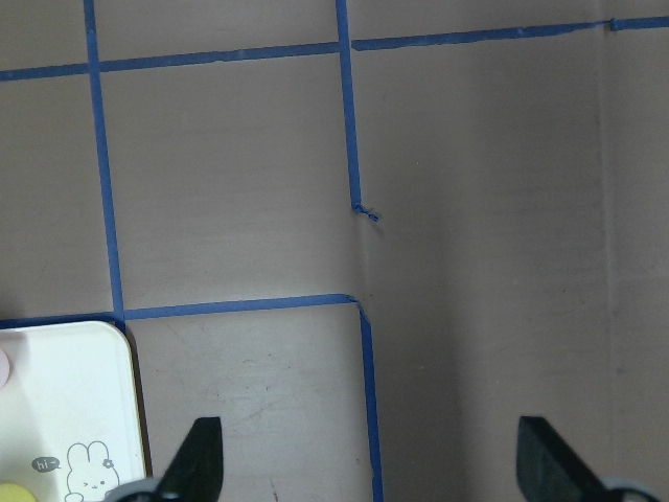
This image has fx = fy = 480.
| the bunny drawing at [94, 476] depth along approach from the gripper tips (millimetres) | 301 |
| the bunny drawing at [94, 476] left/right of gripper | left |
